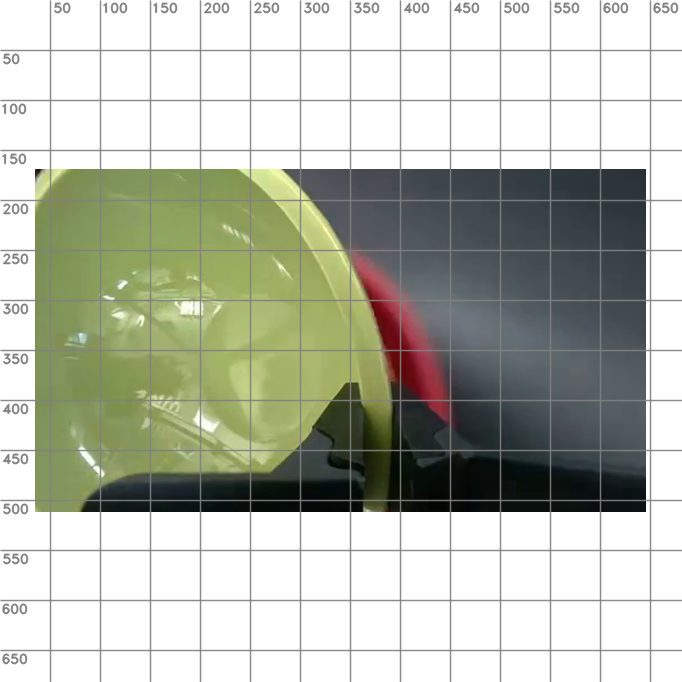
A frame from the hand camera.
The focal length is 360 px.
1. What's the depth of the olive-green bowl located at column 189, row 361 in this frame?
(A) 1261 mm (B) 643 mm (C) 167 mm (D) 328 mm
C
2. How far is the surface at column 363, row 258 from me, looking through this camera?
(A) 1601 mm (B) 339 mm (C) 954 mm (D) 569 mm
B
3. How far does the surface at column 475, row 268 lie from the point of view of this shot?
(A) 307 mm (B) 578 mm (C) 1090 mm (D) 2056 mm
A
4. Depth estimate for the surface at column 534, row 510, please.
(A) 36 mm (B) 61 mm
A
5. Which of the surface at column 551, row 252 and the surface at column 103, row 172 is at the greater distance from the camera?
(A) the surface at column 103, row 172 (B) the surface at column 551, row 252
B
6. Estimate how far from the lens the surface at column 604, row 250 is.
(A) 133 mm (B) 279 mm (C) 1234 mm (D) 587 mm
B
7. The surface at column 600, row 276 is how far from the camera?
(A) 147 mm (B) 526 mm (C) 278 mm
C
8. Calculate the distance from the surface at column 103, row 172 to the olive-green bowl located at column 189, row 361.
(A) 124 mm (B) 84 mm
B
